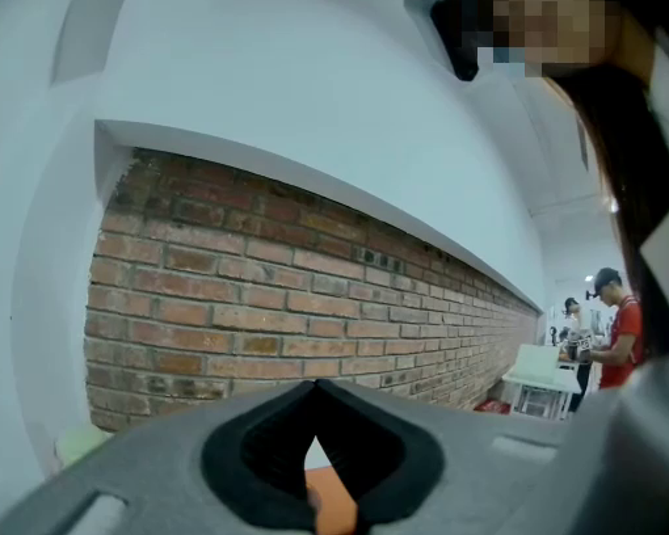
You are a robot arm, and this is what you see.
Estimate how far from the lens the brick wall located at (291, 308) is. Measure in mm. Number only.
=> 491
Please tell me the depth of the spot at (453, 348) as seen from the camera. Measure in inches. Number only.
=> 35.3
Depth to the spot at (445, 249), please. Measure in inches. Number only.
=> 31.3
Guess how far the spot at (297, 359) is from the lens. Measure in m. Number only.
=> 0.478
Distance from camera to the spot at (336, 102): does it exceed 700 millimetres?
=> No.
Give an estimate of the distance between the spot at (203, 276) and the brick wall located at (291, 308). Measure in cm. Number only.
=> 22.8
